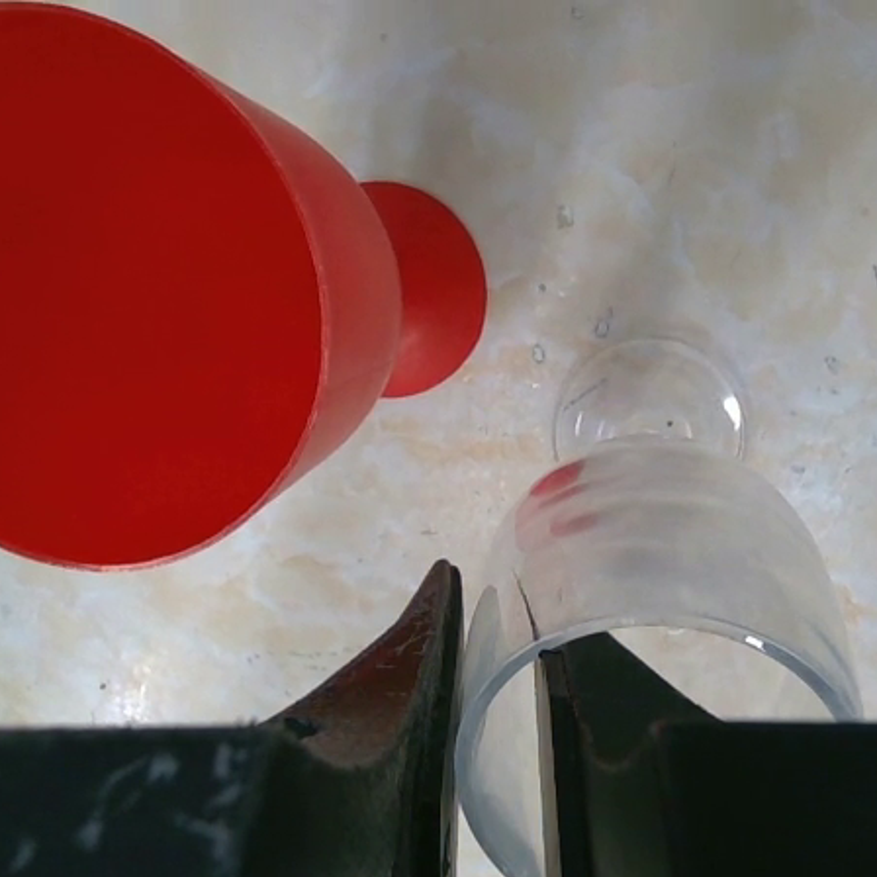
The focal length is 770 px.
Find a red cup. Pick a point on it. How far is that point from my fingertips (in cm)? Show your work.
Where the fingertips would meet: pixel (511, 580), depth ≈ 14.9 cm
Red cup: pixel (67, 184), depth ≈ 11.0 cm
Forward = object depth - fingertip depth = 11.0 - 14.9 = -3.9 cm
Right of the fingertips ≈ -6.4 cm
Down from the fingertips ≈ -6.2 cm
Distance = sqrt(forward^2 + right^2 + down^2) = sqrt((-3.9)^2 + (-6.4)^2 + (-6.2)^2) = 9.7 cm
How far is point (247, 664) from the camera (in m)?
0.32
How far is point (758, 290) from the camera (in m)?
0.26
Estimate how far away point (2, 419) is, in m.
0.12
